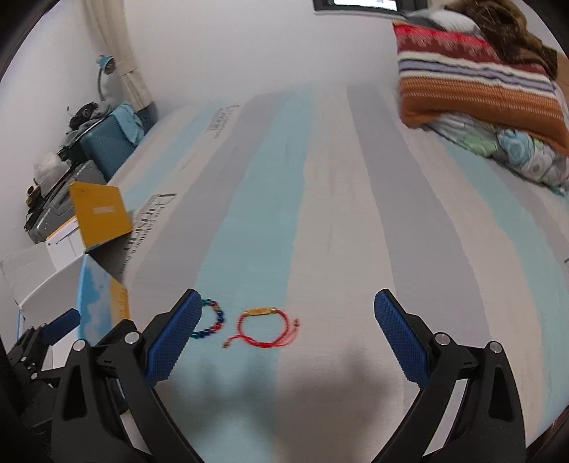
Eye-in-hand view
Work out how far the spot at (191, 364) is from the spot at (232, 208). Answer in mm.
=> 299 millimetres
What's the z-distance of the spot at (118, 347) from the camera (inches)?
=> 2.1 inches
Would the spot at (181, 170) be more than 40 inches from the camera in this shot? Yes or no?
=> no
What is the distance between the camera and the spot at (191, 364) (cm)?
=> 23.0 centimetres
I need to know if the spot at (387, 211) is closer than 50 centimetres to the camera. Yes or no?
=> yes
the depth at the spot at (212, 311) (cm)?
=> 28.1 centimetres
